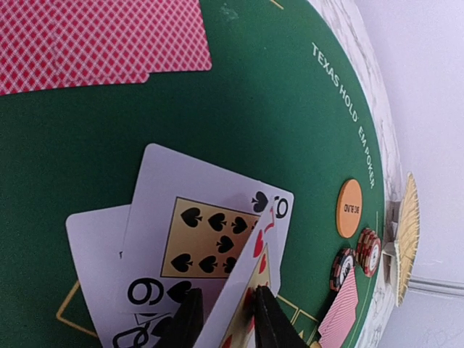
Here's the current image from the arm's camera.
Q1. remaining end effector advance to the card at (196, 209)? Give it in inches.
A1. Around 0.8 inches

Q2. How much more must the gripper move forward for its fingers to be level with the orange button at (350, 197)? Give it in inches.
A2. Around 3.8 inches

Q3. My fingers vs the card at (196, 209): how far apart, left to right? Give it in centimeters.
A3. Left: 1.3 centimeters

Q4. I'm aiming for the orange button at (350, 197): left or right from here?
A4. Right

